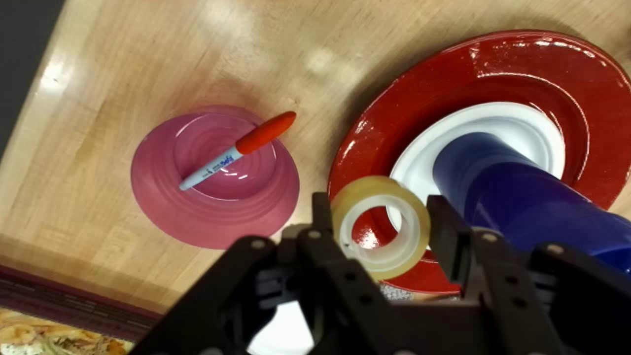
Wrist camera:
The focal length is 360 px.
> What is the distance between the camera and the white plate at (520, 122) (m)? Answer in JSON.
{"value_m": 0.285}
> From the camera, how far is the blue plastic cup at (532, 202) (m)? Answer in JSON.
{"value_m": 0.207}
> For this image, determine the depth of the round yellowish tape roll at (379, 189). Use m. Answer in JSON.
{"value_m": 0.154}
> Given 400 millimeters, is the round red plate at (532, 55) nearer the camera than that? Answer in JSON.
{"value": true}
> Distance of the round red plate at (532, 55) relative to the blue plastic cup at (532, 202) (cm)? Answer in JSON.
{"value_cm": 11.2}
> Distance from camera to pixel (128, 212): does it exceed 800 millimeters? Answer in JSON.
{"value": false}
